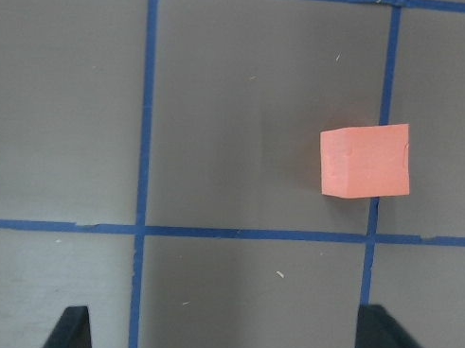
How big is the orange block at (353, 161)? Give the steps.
Real size: about 7.8 cm
Opposite edges: (321, 163), (407, 159)
Size in the image = sqrt((407 - 321)^2 + (163 - 159)^2) = 86 px
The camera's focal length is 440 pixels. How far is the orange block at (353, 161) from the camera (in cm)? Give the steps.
Distance from the camera = focal length * real size / size in the image = 440 * 7.8 / 86 = 39.9 cm
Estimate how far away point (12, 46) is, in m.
0.411
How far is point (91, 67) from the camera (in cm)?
41.8
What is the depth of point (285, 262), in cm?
45.7
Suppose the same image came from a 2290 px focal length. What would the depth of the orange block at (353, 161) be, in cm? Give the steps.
Distance from the camera = focal length * real size / size in the image = 2290 * 7.8 / 86 = 207.7 cm
